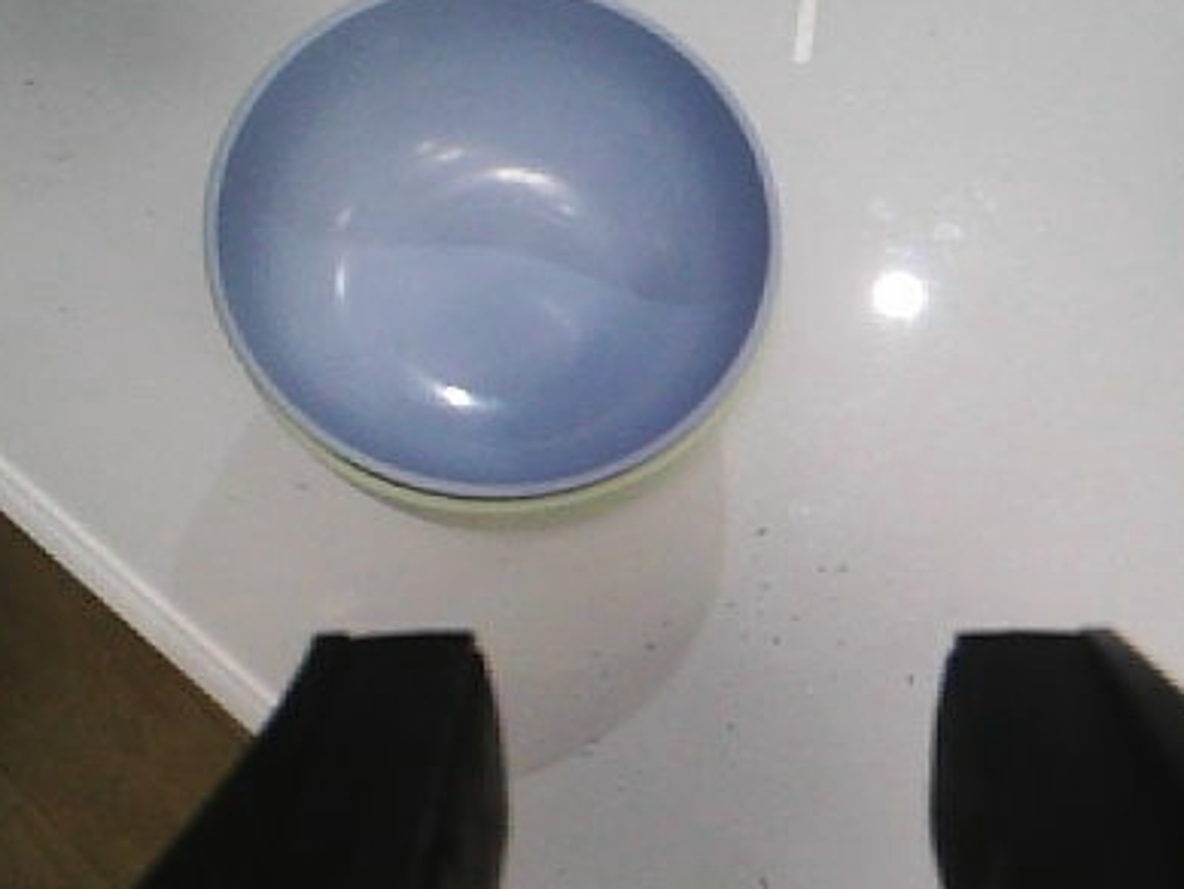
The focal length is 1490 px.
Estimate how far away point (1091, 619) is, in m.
0.386
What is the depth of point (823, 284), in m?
0.435
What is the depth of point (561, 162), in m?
0.410
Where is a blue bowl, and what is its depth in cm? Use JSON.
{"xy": [491, 242], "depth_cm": 40.9}
